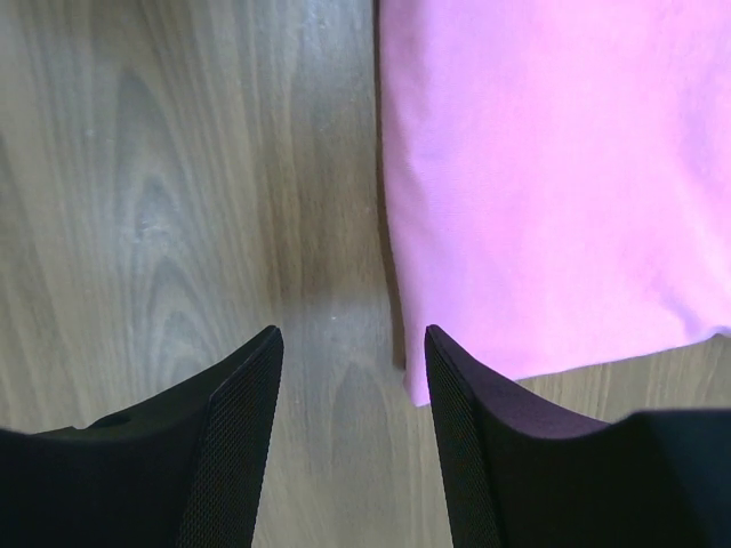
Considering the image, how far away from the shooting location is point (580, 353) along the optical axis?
205mm

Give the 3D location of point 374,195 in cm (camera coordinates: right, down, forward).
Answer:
(0.2, -3.1, 17.4)

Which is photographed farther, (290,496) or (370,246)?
(290,496)

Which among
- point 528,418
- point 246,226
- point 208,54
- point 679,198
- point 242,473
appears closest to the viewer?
point 528,418

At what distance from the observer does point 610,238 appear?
193mm

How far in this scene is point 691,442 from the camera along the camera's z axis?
32 mm

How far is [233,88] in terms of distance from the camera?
15.3cm

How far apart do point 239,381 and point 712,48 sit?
0.694 feet

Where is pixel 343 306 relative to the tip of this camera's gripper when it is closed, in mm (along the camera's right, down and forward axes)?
(-5, -7, 37)

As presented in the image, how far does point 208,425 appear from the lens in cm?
8.3

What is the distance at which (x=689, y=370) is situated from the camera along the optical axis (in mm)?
235

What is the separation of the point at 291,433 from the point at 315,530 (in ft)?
0.198

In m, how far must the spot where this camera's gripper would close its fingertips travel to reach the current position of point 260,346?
0.035

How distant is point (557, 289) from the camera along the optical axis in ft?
0.644

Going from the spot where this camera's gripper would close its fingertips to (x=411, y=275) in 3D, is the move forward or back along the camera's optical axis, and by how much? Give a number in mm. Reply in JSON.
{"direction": "forward", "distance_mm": 33}

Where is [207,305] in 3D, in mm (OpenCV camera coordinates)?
(-62, 11, 175)

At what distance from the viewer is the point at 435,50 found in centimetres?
15.8

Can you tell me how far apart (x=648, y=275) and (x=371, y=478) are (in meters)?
0.159

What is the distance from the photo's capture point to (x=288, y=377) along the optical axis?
0.192 m

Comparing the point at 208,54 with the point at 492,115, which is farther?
the point at 492,115

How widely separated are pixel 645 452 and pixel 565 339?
0.181 meters

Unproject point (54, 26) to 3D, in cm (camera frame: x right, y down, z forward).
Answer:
(-9.7, -7.7, 13.8)

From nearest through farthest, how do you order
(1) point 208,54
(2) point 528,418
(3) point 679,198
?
1. (2) point 528,418
2. (1) point 208,54
3. (3) point 679,198

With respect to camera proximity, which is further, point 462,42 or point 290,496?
point 290,496

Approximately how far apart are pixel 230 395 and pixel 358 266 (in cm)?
9.5

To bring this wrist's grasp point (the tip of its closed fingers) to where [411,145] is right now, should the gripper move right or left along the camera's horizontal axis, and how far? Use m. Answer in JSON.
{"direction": "right", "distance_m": 0.021}
